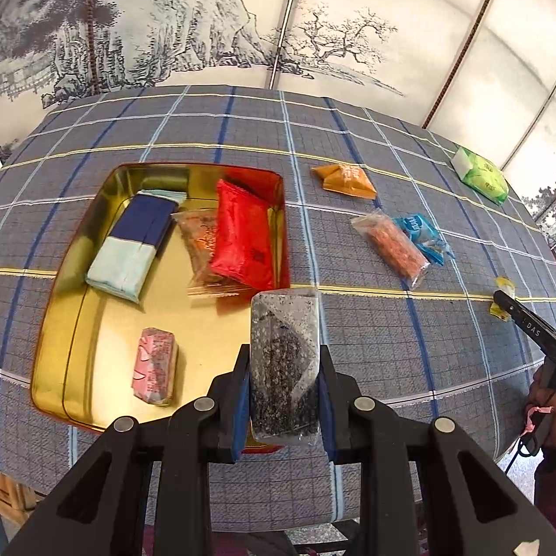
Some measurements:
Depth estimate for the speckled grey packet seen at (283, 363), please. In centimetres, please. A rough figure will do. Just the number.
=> 10
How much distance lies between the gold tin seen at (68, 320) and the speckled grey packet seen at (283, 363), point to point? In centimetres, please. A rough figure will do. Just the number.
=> 19
